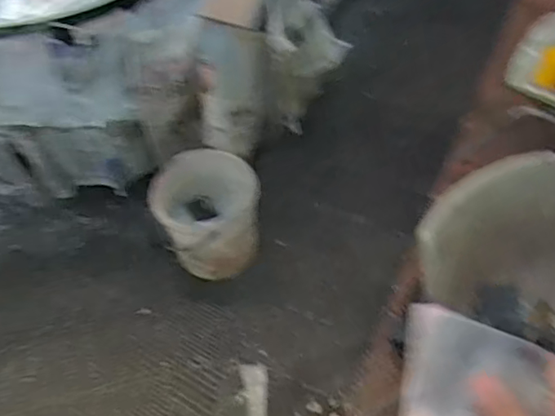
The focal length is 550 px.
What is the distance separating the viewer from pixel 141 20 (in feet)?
4.83

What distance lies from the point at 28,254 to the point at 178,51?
0.86 metres

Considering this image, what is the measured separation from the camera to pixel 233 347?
1.60m

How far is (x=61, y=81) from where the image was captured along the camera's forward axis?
148.6 centimetres

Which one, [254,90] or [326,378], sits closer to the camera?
[326,378]

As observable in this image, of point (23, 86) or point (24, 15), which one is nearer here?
point (24, 15)

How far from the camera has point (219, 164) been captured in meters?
1.72

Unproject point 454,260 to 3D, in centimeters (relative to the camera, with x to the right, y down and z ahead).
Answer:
(34.3, 10.2, 106.9)

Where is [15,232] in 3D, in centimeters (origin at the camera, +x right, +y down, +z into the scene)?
(-90.4, 8.3, 191.1)

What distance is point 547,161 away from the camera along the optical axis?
104.4 cm

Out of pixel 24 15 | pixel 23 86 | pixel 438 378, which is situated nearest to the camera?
pixel 438 378

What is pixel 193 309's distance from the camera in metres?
1.66

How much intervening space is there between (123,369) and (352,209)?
2.924ft

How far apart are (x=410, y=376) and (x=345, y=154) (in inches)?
60.94

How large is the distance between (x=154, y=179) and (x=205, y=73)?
35.3 centimetres

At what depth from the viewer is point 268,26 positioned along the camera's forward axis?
5.286 feet

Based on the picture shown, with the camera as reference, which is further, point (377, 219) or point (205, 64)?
point (377, 219)

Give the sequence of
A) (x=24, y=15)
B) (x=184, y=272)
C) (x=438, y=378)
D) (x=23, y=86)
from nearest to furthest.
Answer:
(x=438, y=378) → (x=24, y=15) → (x=23, y=86) → (x=184, y=272)

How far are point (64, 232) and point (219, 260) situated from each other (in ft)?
2.04

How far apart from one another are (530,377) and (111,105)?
139.6 centimetres

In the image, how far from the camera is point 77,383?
1544 millimetres

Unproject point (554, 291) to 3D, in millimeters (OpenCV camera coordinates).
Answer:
(600, 181, 1190)

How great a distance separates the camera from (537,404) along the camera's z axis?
40.2 centimetres
